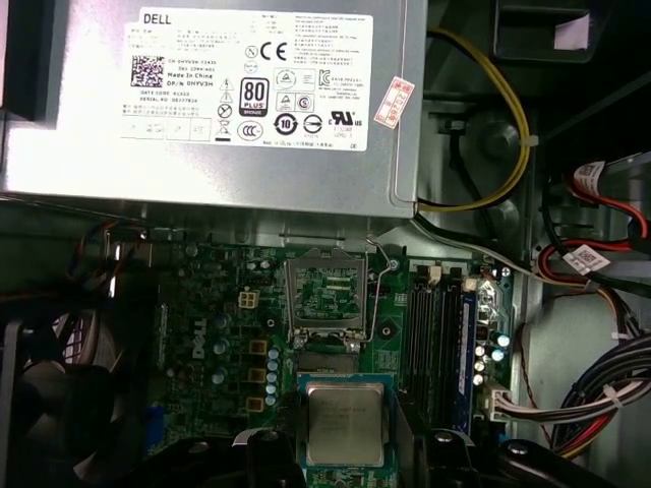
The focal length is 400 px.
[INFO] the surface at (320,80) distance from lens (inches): 4.8
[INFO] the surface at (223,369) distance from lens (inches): 10.3
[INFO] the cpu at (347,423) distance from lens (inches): 6.0
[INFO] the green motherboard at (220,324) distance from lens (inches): 10.3
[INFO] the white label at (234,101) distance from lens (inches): 4.9
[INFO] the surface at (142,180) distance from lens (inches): 4.9
